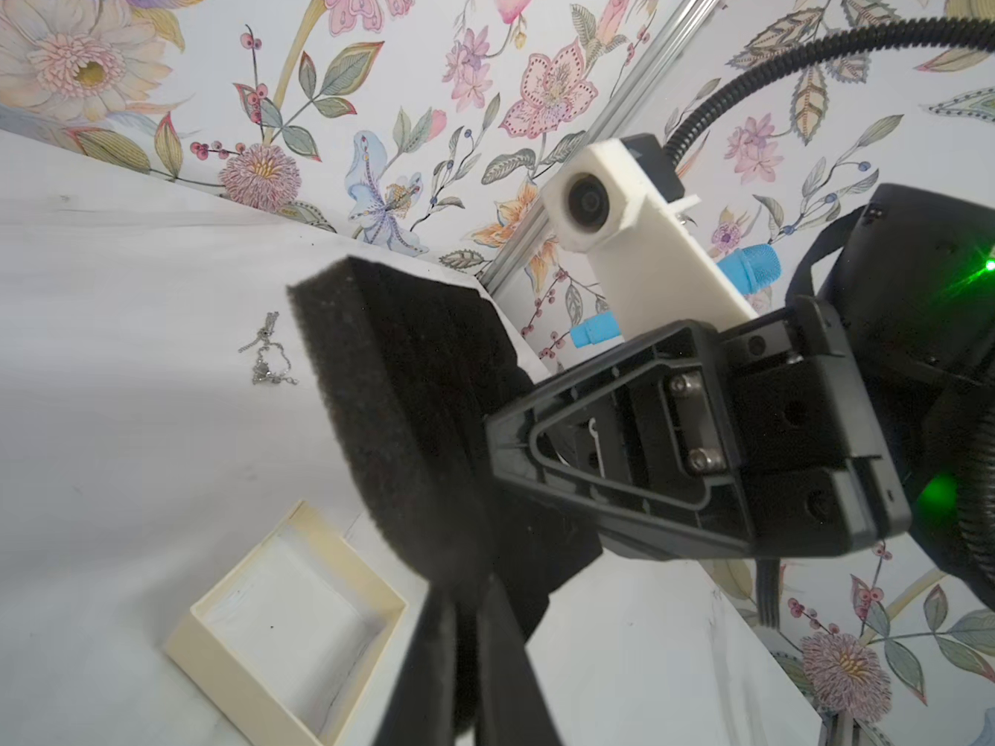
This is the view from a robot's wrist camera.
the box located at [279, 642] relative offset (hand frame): 9.8 cm to the left, 16.6 cm down, 9.9 cm forward
